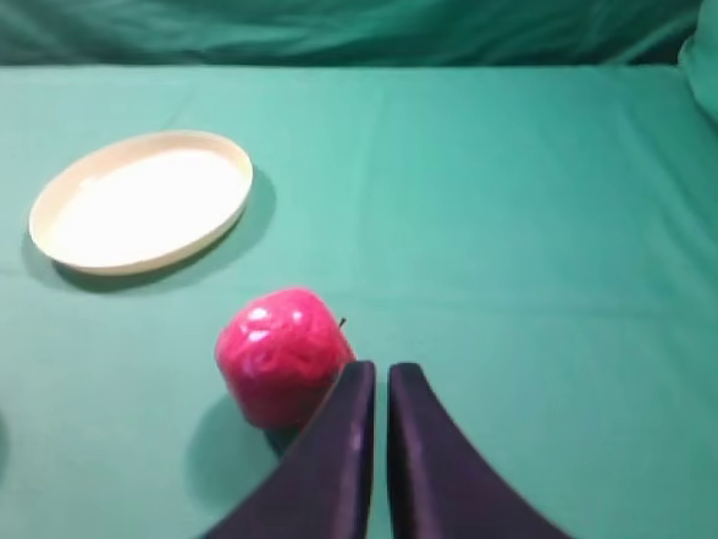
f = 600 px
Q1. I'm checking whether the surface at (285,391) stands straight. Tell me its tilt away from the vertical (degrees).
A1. Approx. 21 deg.

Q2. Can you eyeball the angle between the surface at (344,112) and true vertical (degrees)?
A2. Approx. 90 deg.

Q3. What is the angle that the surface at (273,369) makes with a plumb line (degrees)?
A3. Approx. 44 deg.

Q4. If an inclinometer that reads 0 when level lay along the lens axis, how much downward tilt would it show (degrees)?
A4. Approx. 45 deg.

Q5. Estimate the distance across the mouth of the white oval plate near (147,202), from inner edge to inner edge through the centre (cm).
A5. Approx. 18cm.

